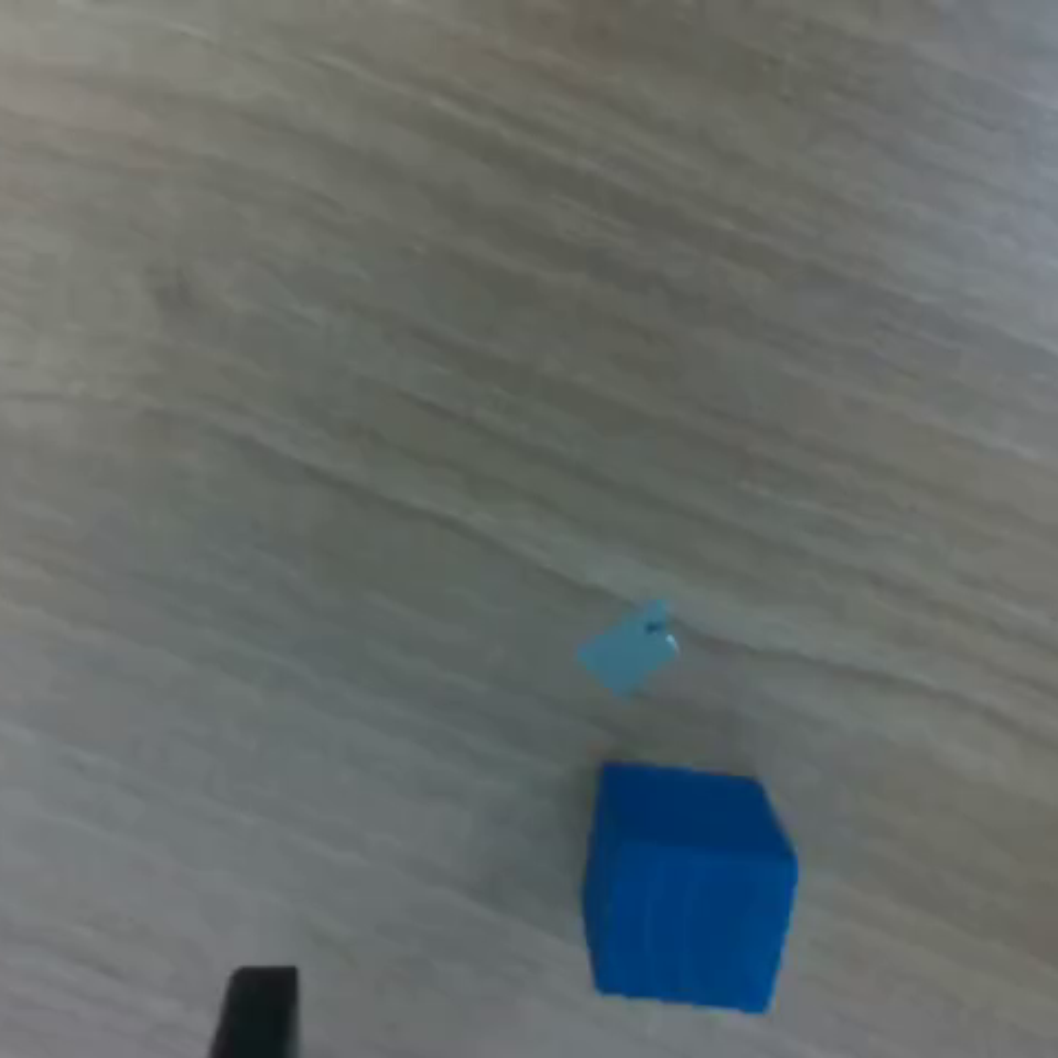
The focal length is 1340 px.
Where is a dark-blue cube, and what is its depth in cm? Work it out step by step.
Pixel: (691, 869)
Endpoints: (676, 1000), (704, 773)
Span in the image = sqrt((704 - 676)^2 + (1000 - 773)^2) = 229 px
Actual span ≈ 3.4 cm
Distance from the camera = focal length * actual span / span in the image = 1340 * 3.4 / 229 = 19.9 cm
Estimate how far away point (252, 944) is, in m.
0.228
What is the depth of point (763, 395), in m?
0.197
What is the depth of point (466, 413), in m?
0.200
